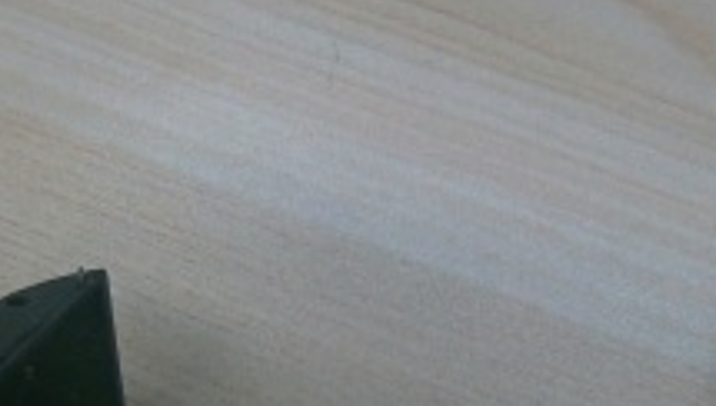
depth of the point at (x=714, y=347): 10 cm.
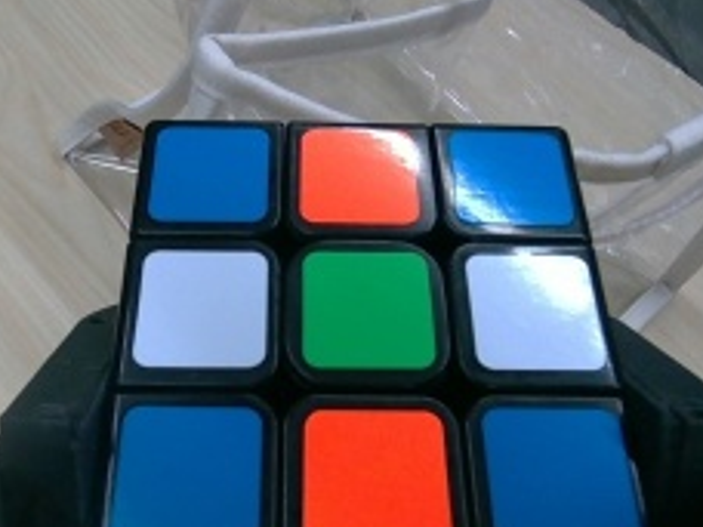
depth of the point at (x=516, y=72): 43 cm.
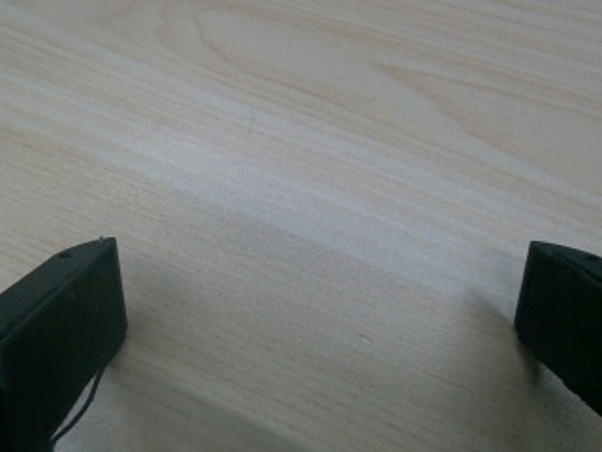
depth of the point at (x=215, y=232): 11 cm.
